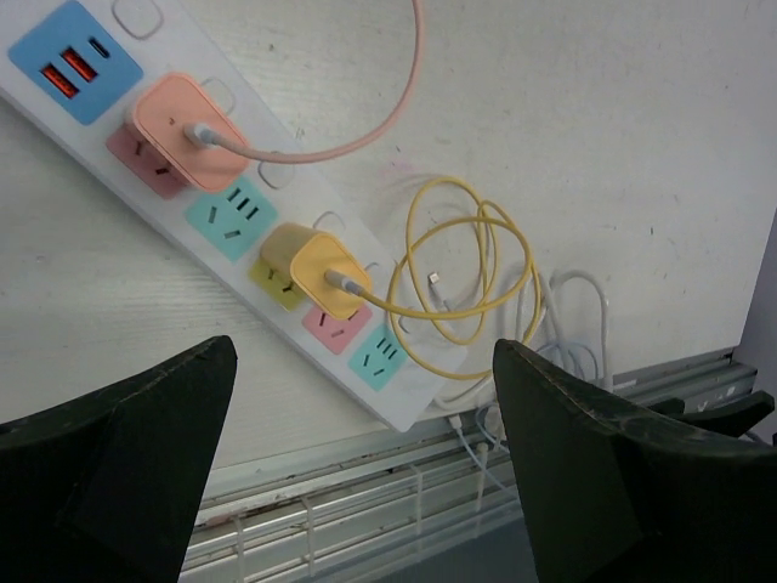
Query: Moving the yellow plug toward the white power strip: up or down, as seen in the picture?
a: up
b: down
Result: a
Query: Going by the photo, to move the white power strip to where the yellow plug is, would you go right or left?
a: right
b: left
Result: a
